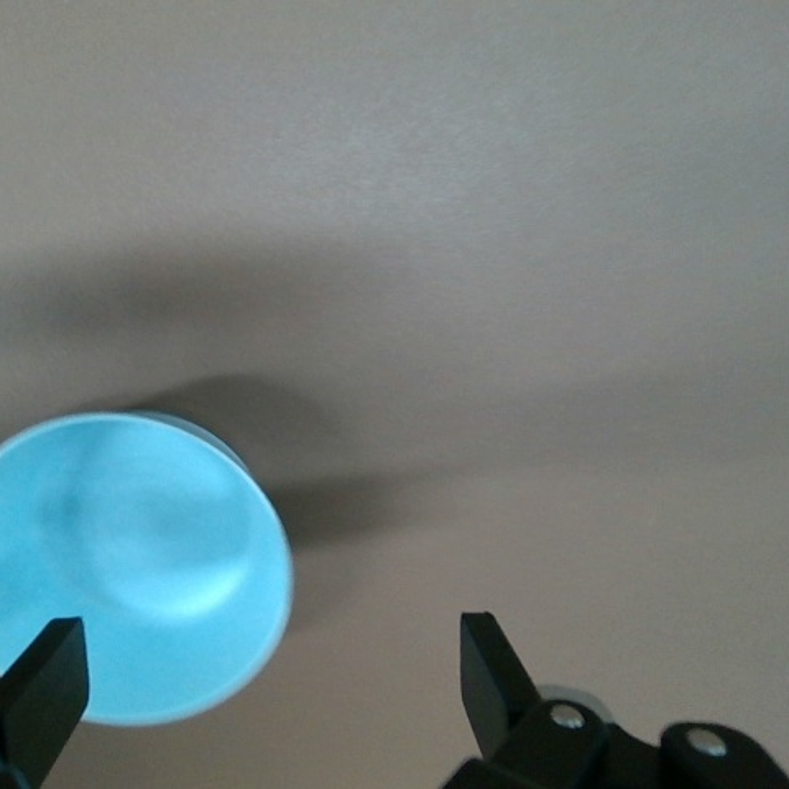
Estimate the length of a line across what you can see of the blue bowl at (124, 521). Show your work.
Real span ≈ 11.7 cm
Edges: (118, 415), (118, 724)
Span in pixels = 724 − 415 = 309 px
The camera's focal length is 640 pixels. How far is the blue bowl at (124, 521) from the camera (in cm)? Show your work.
Depth = focal length × real span ÷ span in pixels = 640 × 11.7 ÷ 309 = 24.2 cm
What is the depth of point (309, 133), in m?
0.229
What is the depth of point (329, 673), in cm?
28.6
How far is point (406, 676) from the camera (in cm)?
28.7
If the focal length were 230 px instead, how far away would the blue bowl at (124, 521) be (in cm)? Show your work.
Depth = focal length × real span ÷ span in pixels = 230 × 11.7 ÷ 309 = 8.7 cm
